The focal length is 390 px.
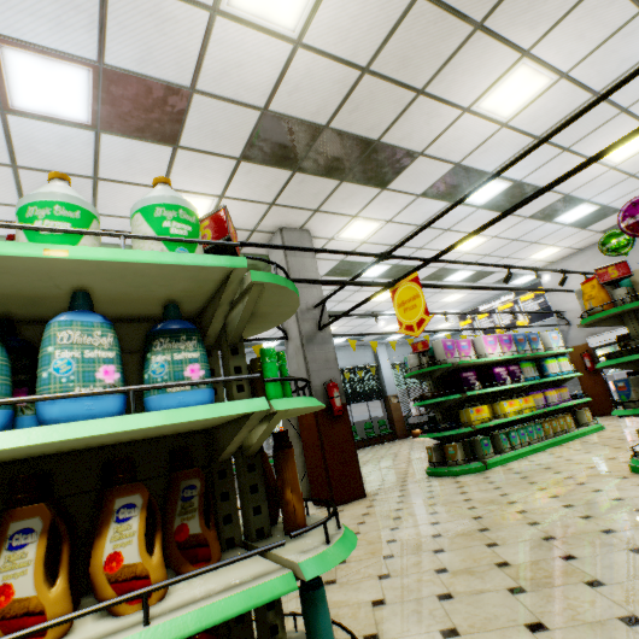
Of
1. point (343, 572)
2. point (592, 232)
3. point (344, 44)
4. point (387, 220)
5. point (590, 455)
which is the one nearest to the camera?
point (343, 572)

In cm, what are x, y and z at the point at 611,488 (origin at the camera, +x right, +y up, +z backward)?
(316, -184, -429)

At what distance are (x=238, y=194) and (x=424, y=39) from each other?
10.8ft

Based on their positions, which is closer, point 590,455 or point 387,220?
point 590,455

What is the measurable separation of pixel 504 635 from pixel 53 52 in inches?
221

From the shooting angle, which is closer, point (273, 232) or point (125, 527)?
point (125, 527)

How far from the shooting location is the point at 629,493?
4007 millimetres

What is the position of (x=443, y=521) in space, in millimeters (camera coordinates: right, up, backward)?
(1338, -2197, -4235)

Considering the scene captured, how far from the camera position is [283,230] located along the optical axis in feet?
24.2

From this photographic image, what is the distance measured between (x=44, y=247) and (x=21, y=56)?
12.2 feet

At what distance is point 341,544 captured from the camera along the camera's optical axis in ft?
5.19

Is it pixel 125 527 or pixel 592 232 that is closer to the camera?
pixel 125 527

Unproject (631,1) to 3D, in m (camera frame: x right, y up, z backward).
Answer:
(3.41, 3.49, -4.40)

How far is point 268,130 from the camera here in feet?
16.5

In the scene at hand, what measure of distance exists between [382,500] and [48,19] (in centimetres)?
680

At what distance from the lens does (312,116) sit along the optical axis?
4968 millimetres

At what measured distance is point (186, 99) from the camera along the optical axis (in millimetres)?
4337

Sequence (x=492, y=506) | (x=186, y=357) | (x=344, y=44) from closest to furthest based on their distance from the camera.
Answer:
(x=186, y=357) → (x=344, y=44) → (x=492, y=506)

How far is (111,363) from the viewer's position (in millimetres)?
1377

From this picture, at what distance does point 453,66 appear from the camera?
15.5 ft

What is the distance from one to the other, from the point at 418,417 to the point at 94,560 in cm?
2129

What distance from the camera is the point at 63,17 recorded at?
3.31 meters

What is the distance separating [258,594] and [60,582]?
602 millimetres
